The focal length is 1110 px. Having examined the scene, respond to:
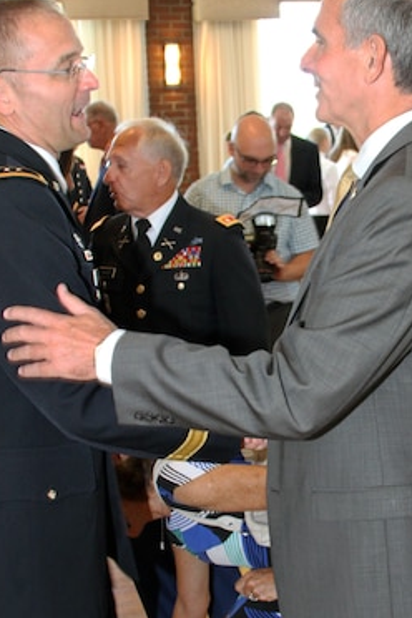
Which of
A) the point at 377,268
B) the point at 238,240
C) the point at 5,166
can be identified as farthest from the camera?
the point at 238,240

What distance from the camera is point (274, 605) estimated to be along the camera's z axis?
2.59 meters

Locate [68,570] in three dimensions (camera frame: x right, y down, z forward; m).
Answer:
(-0.24, 0.46, 1.95)

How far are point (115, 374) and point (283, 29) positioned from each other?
37.0ft

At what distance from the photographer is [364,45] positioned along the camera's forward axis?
1718mm

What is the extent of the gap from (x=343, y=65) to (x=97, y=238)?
2084 mm

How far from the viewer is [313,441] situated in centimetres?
171

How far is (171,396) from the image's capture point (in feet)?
5.30

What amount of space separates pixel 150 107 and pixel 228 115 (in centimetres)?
83

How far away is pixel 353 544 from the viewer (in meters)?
1.66

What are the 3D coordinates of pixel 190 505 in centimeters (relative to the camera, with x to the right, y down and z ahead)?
(-4, 46, 259)

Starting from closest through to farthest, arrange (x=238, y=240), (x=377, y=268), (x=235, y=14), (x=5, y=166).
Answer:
(x=377, y=268), (x=5, y=166), (x=238, y=240), (x=235, y=14)

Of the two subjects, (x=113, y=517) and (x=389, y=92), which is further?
(x=113, y=517)

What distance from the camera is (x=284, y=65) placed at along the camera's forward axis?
40.6 feet

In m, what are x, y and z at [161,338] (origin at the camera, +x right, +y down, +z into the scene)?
(-0.06, 0.04, 1.66)

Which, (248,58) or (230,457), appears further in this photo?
(248,58)

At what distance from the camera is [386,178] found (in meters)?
1.65

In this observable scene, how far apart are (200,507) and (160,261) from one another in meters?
1.10

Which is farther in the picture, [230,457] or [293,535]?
[230,457]

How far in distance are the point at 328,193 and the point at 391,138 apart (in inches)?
322

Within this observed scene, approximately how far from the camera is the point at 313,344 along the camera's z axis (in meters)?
1.57

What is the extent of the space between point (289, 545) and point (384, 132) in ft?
2.21

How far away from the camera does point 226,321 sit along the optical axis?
3.46 metres
